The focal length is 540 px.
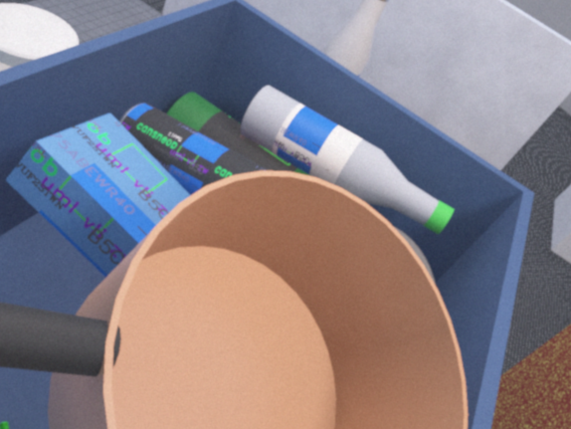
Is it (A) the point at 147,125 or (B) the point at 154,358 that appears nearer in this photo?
(B) the point at 154,358

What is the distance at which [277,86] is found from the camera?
636 mm

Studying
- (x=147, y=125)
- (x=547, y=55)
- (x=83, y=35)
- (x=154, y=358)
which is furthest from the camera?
(x=547, y=55)

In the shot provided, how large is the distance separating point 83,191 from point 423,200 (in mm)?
331

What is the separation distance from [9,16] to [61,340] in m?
0.387

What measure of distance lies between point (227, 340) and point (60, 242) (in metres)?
0.232

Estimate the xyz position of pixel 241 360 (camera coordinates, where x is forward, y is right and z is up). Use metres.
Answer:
(0.355, -0.029, -0.096)

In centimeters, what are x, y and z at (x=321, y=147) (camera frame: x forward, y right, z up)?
(54.3, 3.6, 6.7)

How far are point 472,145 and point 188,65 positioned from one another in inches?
22.69

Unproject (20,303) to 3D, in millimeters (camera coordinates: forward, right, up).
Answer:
(447, -218, -73)

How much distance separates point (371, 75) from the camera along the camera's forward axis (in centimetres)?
98.3

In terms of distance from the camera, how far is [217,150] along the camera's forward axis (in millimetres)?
436

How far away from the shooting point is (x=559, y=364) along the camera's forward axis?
2.653 feet

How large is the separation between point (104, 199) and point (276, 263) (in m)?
0.123

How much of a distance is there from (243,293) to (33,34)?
0.296 m

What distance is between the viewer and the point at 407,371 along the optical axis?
335 millimetres

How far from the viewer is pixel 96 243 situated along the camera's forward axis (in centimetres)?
36.0

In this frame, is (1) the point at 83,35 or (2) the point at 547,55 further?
(2) the point at 547,55

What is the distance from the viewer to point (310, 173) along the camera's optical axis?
1.851ft

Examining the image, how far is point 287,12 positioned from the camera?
0.990 m

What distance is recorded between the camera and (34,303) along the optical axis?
0.452 meters

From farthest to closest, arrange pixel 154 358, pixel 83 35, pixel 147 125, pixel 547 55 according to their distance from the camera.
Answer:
pixel 547 55 → pixel 83 35 → pixel 147 125 → pixel 154 358
